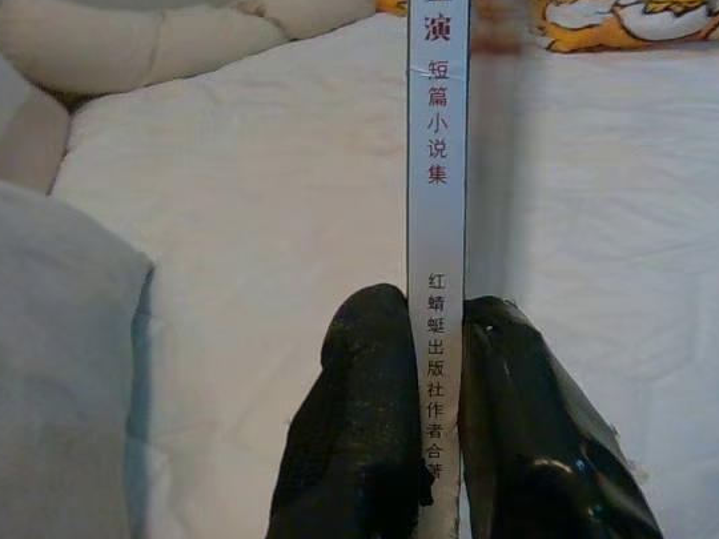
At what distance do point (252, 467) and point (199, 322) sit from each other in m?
0.154

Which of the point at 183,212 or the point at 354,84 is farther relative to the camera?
the point at 354,84

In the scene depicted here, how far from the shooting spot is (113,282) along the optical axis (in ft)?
1.378

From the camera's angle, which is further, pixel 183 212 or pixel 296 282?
pixel 183 212

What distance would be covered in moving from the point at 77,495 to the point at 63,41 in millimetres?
1000

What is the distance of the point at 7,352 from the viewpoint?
0.272 metres

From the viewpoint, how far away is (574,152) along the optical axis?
554mm

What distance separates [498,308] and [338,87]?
83.9 cm

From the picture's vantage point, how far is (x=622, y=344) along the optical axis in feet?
1.150

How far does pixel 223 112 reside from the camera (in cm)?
87.4

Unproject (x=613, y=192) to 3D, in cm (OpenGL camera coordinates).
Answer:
(23.5, 7.1, -48.7)

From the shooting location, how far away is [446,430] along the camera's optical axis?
8.6 centimetres

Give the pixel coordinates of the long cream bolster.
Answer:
(173, 35)

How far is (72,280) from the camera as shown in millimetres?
364

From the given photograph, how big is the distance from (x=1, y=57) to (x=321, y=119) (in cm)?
57.8

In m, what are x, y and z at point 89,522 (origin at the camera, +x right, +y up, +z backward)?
(-0.122, -0.115, -0.251)

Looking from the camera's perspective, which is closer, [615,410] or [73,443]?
[73,443]

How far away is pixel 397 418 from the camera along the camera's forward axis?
65 millimetres
